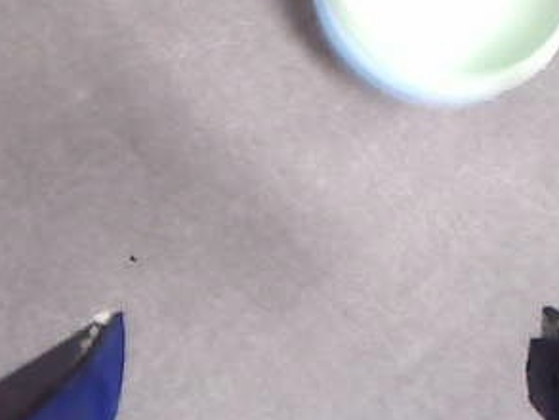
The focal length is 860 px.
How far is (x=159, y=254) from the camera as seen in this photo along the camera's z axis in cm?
49.1

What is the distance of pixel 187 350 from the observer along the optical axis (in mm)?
476

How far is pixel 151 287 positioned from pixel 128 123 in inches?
3.97

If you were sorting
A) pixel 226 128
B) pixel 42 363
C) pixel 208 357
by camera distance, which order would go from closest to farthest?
pixel 42 363
pixel 208 357
pixel 226 128

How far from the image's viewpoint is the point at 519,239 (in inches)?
19.95

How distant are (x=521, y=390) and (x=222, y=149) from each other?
8.61 inches

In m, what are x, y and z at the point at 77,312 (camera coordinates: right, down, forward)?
(-0.109, 0.055, 0.479)

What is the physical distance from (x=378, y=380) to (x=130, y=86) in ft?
0.74

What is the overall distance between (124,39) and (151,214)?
11.6cm

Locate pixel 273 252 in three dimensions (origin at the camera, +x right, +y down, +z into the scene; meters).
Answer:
(-0.003, 0.024, 0.495)

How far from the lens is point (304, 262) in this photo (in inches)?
19.48

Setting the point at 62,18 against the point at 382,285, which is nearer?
the point at 382,285

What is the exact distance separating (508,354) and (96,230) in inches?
9.50

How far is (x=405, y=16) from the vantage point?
48.1cm

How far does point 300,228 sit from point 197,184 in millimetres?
65

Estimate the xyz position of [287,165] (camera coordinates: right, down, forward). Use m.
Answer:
(0.005, -0.027, 0.513)

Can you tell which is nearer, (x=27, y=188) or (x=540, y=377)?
(x=540, y=377)

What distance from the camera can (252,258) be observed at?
0.49 m

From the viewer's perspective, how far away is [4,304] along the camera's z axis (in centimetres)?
47.8

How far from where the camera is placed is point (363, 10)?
1.556 feet

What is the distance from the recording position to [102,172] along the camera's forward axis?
0.51 meters

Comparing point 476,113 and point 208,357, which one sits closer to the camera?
point 208,357

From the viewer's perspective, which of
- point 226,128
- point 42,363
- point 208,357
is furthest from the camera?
point 226,128
